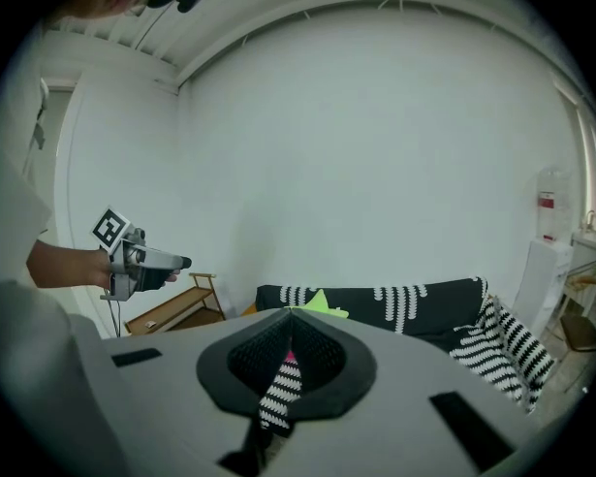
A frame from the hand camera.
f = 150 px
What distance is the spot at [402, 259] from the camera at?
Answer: 28.4 inches
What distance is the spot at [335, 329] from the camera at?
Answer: 3.0 inches
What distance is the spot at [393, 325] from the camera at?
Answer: 27.4 inches
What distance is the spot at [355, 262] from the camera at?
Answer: 31.9 inches
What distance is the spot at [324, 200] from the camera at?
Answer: 31.3 inches
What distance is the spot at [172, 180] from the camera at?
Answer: 39.5 inches
